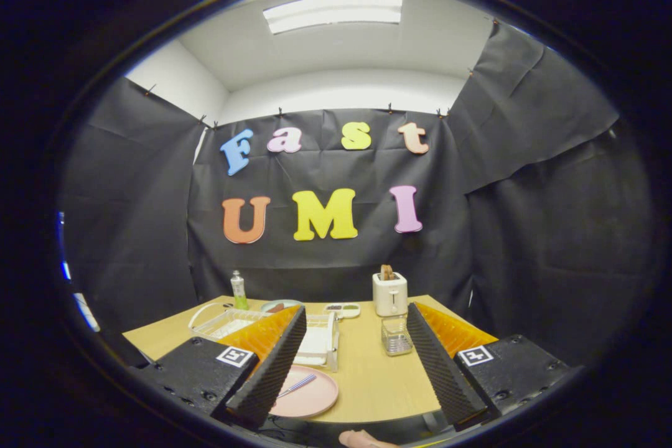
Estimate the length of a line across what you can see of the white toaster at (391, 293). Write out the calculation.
Actual size ≈ 13.3 cm
Opposite edges: (372, 295), (407, 293)
Size in the image = √((407 - 372)² + (295 - 293)²) = 35 px
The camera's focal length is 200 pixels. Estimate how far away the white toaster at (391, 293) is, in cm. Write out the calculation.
Depth = focal length · actual size / size in the image = 200 · 13.3 / 35 = 76.0 cm
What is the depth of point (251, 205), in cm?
106.0
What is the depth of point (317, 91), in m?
1.248
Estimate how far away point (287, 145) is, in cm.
112.1
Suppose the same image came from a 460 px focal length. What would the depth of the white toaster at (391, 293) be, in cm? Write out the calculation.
Depth = focal length · actual size / size in the image = 460 · 13.3 / 35 = 174.8 cm
